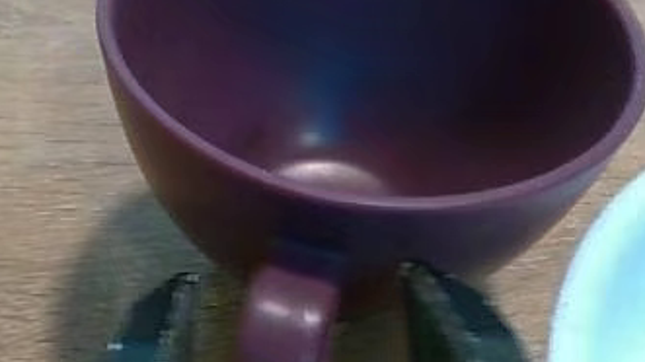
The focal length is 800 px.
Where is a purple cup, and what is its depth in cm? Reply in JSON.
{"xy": [369, 59], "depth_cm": 18.1}
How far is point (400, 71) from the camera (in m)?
0.180
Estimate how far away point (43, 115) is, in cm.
22.2
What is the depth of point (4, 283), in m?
0.182
